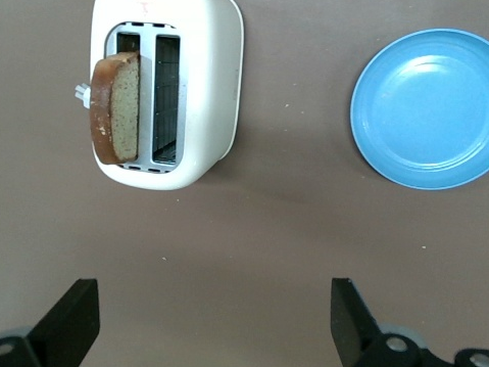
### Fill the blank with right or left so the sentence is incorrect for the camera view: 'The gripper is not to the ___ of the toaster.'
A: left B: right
B

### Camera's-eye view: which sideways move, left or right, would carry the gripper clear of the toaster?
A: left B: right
B

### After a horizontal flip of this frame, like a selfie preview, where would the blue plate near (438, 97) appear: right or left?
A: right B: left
B

